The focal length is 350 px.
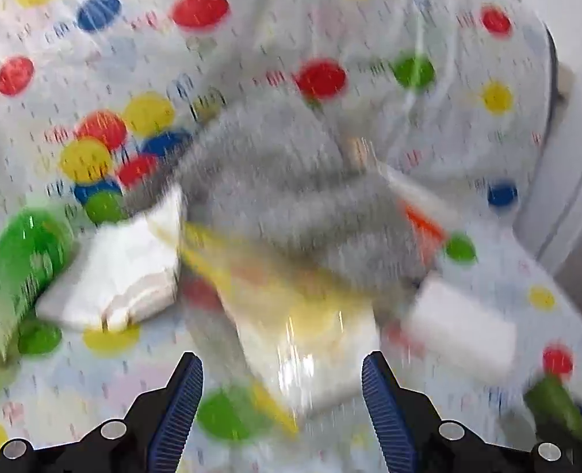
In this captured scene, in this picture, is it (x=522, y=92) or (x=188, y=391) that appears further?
(x=522, y=92)

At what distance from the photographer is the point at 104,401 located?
0.618 feet

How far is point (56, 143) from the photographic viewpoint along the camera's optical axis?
10.96 inches

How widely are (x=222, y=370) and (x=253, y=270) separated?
0.236 ft

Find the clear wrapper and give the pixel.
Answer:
[300,335]

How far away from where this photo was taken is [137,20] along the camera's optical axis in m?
0.246

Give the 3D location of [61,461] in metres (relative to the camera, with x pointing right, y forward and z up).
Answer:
(-0.054, 0.058, -0.051)

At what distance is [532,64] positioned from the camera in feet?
1.117

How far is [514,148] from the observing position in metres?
0.384

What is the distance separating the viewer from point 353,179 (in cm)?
23.4

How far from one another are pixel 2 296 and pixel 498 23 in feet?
1.880

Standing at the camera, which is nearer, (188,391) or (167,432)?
(167,432)

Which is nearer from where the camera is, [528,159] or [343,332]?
[343,332]

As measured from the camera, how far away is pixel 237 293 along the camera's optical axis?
8.19 inches

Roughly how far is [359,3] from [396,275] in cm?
26.3

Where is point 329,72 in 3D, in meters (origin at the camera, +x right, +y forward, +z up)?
(0.037, 0.311, 0.156)

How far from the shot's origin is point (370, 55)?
314 millimetres

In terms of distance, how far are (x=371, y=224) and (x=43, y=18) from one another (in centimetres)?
35.0
